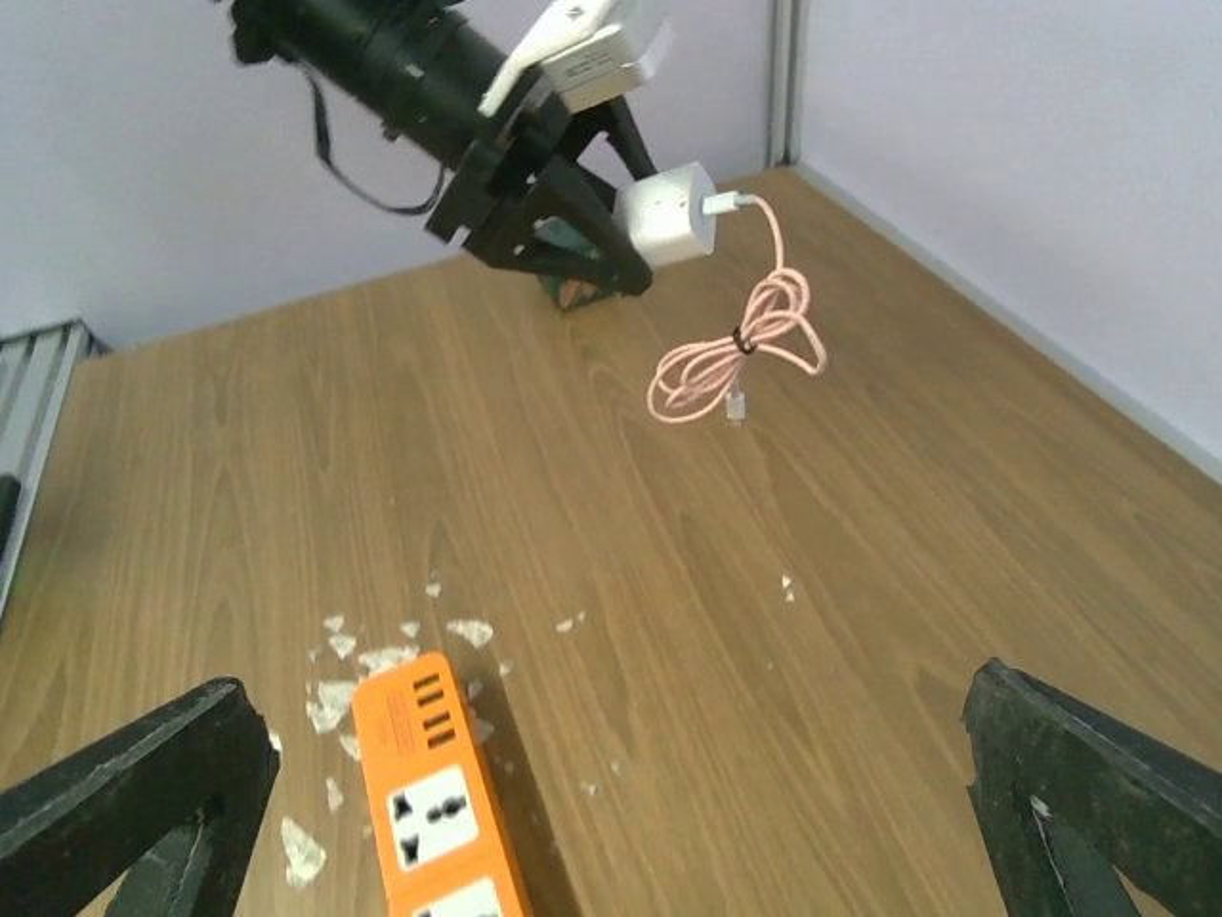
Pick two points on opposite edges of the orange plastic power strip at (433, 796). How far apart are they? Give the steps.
Physical size ≈ 5.2 cm
Edge pixels: (371, 812), (489, 782)
Size in pixels = sqrt((489 - 371)^2 + (812 - 782)^2) = 122 px
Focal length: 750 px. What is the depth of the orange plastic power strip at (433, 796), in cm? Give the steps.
Distance = focal length * physical size / size in pixels = 750 * 5.2 / 122 = 32.0 cm
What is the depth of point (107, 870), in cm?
6.6
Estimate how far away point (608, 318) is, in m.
0.611
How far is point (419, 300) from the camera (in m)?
0.660
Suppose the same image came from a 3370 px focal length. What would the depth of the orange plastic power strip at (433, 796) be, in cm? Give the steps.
Distance = focal length * physical size / size in pixels = 3370 * 5.2 / 122 = 143.6 cm
